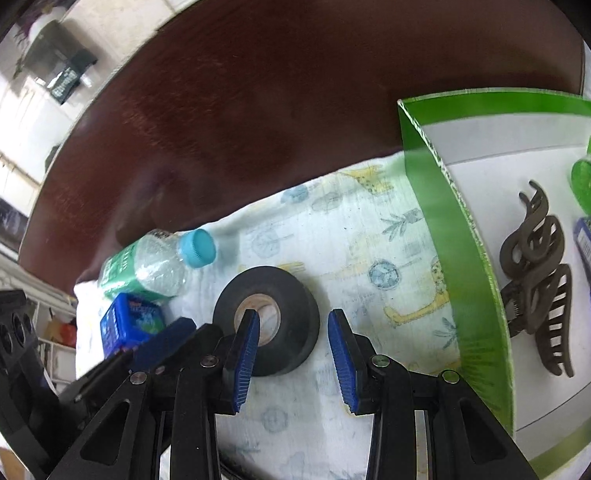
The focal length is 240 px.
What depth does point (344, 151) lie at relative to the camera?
15.6 cm

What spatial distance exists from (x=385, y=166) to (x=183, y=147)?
5.47 inches

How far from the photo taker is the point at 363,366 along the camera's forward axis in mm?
73

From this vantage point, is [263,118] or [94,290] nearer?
[263,118]

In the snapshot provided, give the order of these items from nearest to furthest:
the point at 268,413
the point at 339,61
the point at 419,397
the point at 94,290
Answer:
the point at 419,397 → the point at 339,61 → the point at 268,413 → the point at 94,290

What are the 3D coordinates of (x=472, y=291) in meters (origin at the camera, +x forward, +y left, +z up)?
(0.079, -0.074, -0.020)

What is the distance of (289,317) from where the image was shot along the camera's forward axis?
0.137 m

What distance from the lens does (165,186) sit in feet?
0.528

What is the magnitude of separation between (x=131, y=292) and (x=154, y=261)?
0.043 m

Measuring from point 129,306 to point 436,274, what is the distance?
23.5cm

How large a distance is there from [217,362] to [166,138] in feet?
0.437

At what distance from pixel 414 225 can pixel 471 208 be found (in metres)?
0.047

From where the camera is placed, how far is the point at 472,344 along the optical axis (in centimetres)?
8.2

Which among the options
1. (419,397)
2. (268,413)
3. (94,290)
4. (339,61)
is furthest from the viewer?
(94,290)

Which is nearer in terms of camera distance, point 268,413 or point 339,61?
point 339,61

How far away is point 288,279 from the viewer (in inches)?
5.82

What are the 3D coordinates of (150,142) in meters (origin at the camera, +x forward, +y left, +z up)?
(0.128, 0.094, 0.065)

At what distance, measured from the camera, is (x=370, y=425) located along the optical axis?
103mm

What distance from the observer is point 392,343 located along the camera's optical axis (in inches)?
4.82

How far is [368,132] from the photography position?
14.4 cm

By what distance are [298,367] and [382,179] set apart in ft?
0.470

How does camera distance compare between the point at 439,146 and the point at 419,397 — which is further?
the point at 439,146

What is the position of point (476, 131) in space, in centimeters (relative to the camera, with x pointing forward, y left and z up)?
(12.3, -12.8, 8.0)
